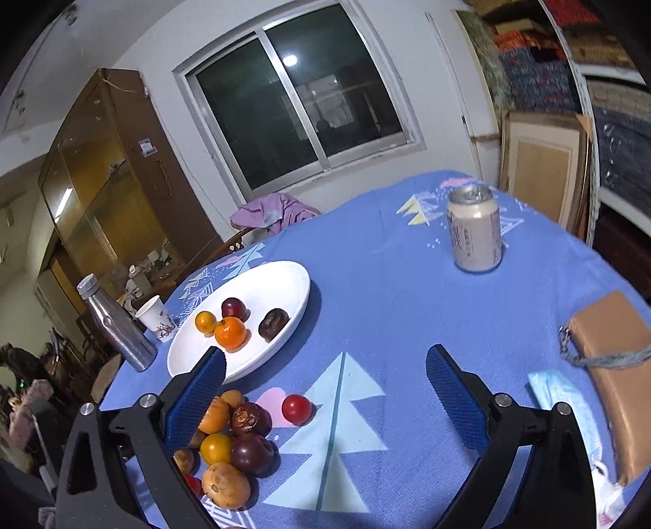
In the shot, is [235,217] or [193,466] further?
[235,217]

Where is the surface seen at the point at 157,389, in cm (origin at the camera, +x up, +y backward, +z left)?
(-18.8, -31.7, 28.4)

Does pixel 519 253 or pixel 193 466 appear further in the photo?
pixel 519 253

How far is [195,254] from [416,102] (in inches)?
59.27

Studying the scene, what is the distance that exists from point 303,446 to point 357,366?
0.09 metres

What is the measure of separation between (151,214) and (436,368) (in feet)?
4.62

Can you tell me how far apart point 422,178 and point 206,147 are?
4.289 ft

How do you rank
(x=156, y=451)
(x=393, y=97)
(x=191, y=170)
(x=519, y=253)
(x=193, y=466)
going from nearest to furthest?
(x=156, y=451), (x=193, y=466), (x=519, y=253), (x=393, y=97), (x=191, y=170)

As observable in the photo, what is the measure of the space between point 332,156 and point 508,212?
1.27m

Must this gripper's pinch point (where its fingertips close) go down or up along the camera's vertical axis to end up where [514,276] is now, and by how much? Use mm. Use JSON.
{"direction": "up", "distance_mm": 37}

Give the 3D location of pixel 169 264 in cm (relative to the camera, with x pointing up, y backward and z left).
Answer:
(7.9, -134.3, 98.6)

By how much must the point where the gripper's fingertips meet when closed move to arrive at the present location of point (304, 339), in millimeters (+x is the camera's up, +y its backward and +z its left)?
(-38, -166, 28)

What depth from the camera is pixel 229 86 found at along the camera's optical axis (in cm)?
115.9

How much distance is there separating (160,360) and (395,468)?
0.46m

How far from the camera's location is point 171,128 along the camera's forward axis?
1.15 m

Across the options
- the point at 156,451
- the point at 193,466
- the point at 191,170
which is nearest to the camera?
the point at 156,451

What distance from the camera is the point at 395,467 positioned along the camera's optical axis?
0.14 m

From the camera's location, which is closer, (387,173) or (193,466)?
(193,466)

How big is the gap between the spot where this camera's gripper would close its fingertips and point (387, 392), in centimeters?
10.4

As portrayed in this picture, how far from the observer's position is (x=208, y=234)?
1.45m

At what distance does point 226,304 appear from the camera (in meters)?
0.36

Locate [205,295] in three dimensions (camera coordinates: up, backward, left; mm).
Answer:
(-42, -542, 288)

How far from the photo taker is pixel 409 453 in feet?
0.47

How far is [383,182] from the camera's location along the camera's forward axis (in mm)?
1320

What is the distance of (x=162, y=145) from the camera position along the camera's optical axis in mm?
1123

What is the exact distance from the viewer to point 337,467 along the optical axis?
0.15m

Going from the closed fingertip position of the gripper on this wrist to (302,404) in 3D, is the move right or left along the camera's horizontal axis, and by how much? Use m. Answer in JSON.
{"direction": "left", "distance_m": 0.022}
